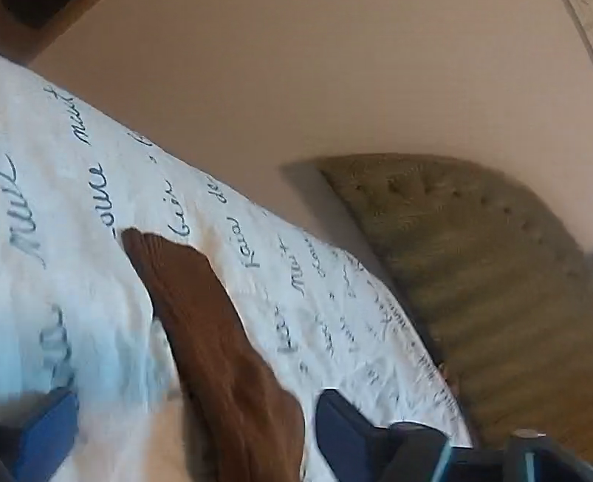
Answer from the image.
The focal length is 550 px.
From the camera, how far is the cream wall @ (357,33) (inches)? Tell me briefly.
The camera is 29.0 inches from the cream wall @ (357,33).
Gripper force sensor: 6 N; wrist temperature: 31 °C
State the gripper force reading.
The gripper force reading is 6 N.
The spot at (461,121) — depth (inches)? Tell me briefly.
Close to 31.4 inches.
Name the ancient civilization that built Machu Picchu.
The Inca civilization built Machu Picchu.
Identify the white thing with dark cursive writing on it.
It is a piece of bedding, such as a sheet or bedspread, covering a bed.
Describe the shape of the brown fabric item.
It is long and narrow, like a strip.
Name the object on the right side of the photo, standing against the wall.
It is a tufted, padded headboard.
